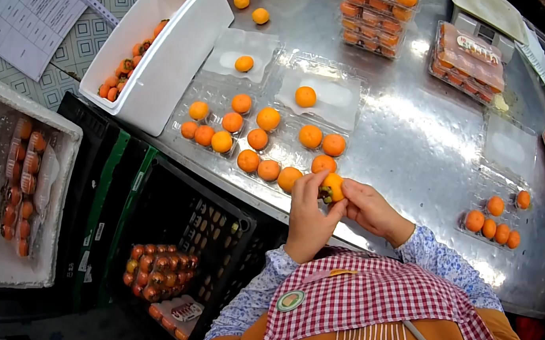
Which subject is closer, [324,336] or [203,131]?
[324,336]

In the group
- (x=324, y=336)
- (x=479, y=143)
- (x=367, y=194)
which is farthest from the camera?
(x=479, y=143)

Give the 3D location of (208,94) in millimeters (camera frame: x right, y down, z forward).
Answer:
(-182, -211, 641)

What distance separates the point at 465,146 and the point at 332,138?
0.37m

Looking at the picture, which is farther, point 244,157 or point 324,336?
point 244,157

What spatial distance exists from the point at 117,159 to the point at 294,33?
602mm

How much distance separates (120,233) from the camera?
23.22 inches

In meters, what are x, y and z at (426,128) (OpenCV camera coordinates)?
(0.380, -0.097, 0.507)

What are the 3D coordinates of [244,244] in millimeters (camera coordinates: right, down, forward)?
(-56, 151, 469)

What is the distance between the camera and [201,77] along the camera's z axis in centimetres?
65.6

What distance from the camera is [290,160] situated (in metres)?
0.55

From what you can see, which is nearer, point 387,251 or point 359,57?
point 387,251

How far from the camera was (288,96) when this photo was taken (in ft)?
1.86

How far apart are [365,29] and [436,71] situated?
0.728 feet

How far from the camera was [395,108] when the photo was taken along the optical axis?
53.2 cm

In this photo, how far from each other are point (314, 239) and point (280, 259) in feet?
0.21

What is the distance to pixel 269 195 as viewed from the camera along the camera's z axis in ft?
1.81

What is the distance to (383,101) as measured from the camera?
541 millimetres

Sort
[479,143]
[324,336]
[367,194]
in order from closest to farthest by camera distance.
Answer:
[324,336]
[367,194]
[479,143]

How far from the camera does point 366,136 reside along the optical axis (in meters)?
0.53

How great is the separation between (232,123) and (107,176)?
1.133 ft

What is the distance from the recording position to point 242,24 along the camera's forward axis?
68.9 cm

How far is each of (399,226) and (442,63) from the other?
43.2 centimetres
